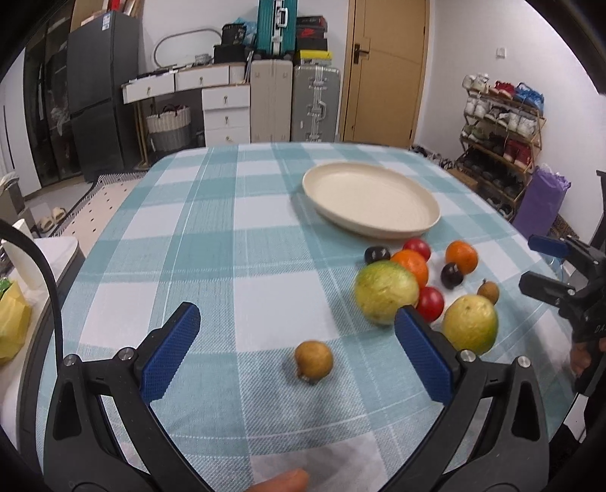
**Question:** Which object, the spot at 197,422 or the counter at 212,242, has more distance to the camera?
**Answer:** counter at 212,242

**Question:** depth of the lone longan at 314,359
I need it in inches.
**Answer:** 5.6

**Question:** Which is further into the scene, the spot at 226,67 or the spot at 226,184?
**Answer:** spot at 226,67

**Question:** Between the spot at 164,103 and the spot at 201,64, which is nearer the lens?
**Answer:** spot at 201,64

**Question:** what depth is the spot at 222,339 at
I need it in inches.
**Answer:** 7.1

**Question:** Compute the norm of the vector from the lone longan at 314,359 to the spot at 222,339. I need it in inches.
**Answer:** 3.4

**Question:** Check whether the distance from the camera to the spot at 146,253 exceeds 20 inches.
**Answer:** no

